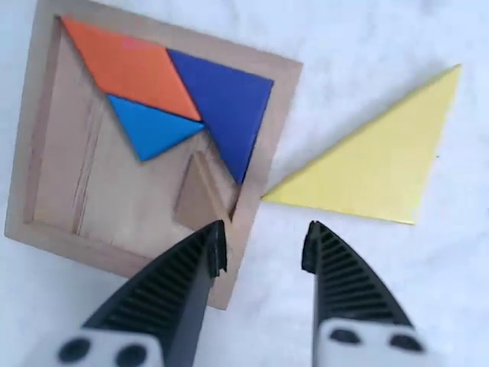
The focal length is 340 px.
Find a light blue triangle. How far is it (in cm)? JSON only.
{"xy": [153, 127], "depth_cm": 15.8}
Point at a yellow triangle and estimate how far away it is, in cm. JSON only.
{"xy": [374, 167], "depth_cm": 15.0}
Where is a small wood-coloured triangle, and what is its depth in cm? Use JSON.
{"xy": [200, 197], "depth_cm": 16.7}
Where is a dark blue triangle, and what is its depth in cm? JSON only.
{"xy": [228, 106], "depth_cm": 15.0}
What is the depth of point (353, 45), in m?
0.143
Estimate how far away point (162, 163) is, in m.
0.166
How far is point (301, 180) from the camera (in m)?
0.156
